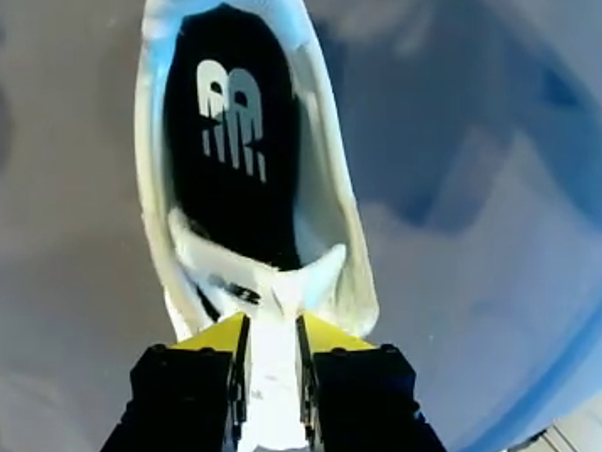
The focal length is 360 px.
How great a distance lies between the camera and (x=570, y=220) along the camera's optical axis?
0.895ft

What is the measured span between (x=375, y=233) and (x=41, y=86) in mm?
237

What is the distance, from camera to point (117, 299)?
21.8 cm

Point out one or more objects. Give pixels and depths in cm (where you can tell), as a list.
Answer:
- tongue [270,403]
- dark insole [231,130]: 15.6 cm

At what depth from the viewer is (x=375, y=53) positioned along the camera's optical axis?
0.19m

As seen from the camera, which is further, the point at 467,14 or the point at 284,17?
the point at 467,14

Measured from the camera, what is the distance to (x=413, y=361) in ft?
0.93

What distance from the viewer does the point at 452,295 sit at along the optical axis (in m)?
0.27

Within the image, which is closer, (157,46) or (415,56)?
(157,46)

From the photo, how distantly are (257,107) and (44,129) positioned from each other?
5.53 inches

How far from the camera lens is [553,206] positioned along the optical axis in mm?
262

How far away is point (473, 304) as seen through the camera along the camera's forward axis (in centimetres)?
27.5

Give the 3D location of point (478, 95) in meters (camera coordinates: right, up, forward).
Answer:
(0.126, 0.087, 0.215)

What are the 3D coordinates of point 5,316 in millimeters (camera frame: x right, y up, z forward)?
(-235, -83, 209)

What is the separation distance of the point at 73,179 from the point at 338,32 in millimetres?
186

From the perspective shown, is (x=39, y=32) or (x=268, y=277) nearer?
(x=268, y=277)

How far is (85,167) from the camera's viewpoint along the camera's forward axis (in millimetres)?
186

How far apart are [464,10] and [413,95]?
77 millimetres
